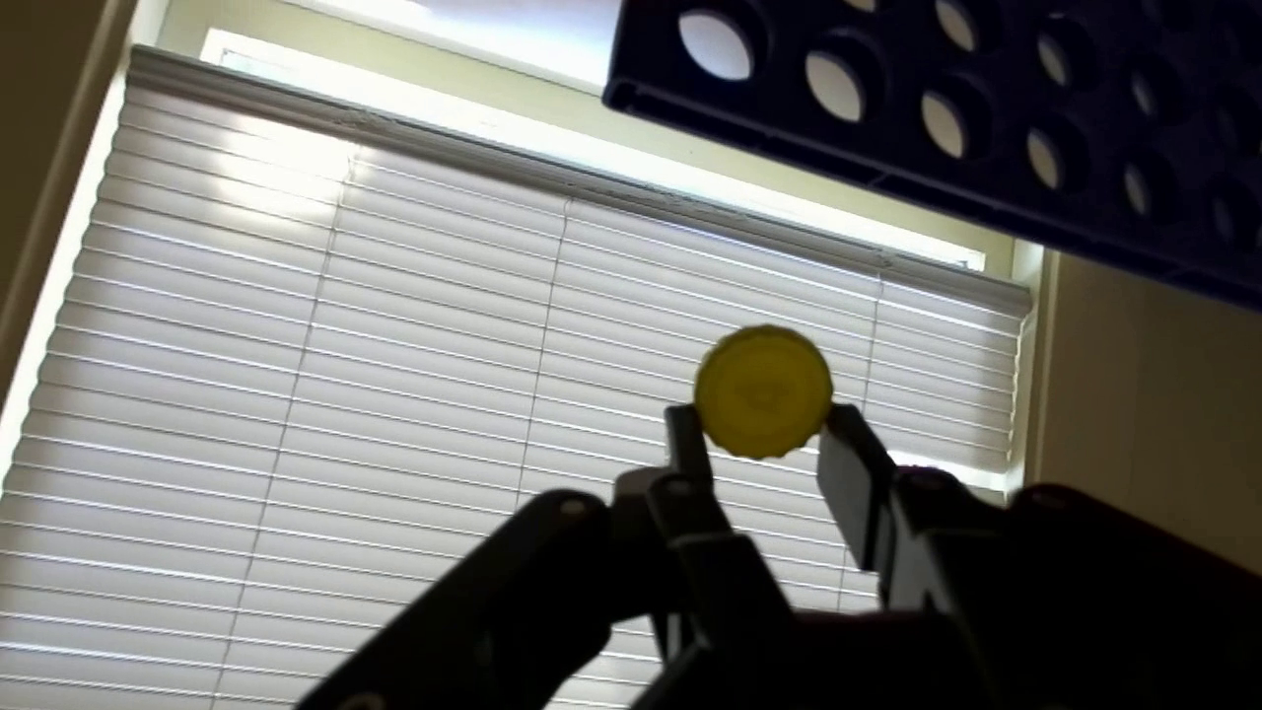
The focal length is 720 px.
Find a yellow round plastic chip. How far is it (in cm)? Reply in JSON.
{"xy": [764, 381], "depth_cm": 15.9}
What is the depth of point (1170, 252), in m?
0.214
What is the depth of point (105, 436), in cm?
55.1
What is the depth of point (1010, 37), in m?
0.205
